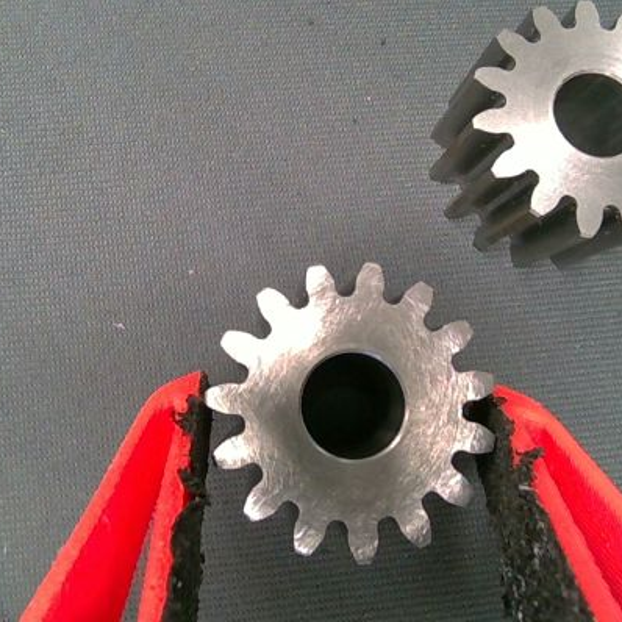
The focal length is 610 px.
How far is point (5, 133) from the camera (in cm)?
11.5
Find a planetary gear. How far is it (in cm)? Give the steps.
Pixel: (357, 352)
Edge pixels: (343, 296), (359, 561)
Size in the image = √((359 − 343)² + (561 − 296)²) = 265 px
Physical size ≈ 3.6 cm
Depth = focal length × physical size / size in the image = 610 × 3.6 / 265 = 8.3 cm
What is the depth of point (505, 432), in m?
0.085
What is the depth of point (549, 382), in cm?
11.2
